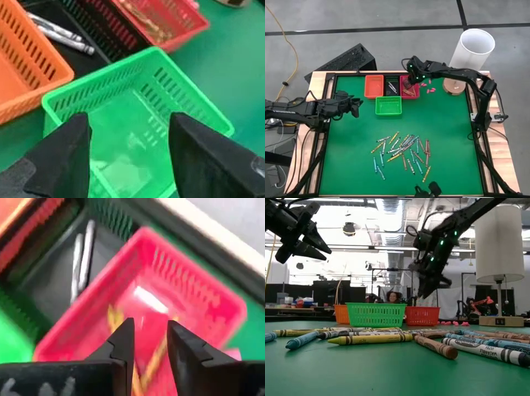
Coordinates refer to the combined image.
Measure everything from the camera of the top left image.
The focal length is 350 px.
dist the black basket near (102, 19) to the spot at (72, 107)?
=> 5.0 inches.
distance camera the spot at (74, 136)
=> 3.4 inches.
How far is the black basket near (102, 19) from where the picture was taken?
=> 15.1 inches.
the spot at (72, 107) or the spot at (81, 72) nearer to camera
=> The spot at (72, 107).
Tell me the distance from the viewpoint to the spot at (39, 122).
=> 12.2 inches.
Can you measure the spot at (232, 130) to the spot at (39, 122)?
=> 7.0 inches.
camera to the spot at (137, 66) distance pls
=> 13.7 inches.
